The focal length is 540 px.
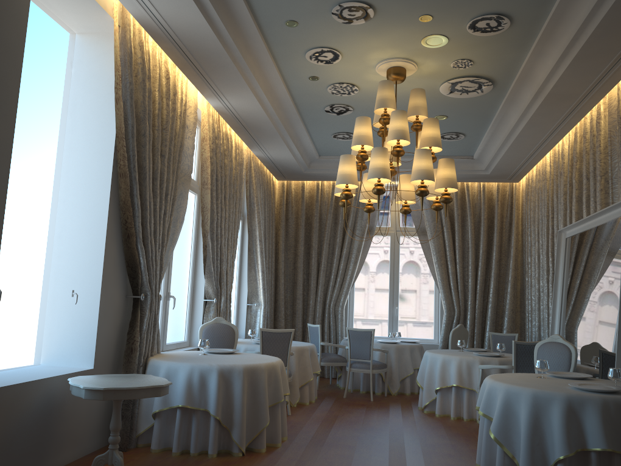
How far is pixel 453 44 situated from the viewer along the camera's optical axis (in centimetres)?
591

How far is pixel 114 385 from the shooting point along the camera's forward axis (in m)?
4.10

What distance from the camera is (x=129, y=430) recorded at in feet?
16.7

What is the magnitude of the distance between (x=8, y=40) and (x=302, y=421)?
5.10m

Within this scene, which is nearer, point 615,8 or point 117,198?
point 615,8

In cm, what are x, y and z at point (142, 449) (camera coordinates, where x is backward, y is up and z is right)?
(-513, -206, -159)

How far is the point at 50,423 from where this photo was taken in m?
4.36

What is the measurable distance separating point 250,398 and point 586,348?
3904mm

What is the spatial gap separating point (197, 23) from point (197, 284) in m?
3.90

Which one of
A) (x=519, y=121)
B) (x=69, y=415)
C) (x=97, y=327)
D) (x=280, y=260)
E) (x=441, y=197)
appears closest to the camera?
(x=69, y=415)

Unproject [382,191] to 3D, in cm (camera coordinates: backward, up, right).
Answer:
(-568, 44, 76)

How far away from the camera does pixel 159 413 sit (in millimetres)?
5129

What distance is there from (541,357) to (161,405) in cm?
411

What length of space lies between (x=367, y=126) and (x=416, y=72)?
45.0 inches

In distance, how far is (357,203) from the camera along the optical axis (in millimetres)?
11307

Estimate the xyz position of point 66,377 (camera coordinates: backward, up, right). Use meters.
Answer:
(-4.55, -1.22, -2.06)

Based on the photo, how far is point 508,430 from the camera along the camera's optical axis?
4542mm

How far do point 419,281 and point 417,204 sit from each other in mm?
6818

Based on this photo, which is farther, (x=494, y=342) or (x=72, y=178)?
(x=494, y=342)

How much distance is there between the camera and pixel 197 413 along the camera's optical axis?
507cm

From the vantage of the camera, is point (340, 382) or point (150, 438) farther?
point (340, 382)

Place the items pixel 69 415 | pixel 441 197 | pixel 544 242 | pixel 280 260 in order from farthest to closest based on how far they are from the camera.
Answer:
pixel 280 260
pixel 544 242
pixel 441 197
pixel 69 415

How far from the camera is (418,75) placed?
22.0 ft
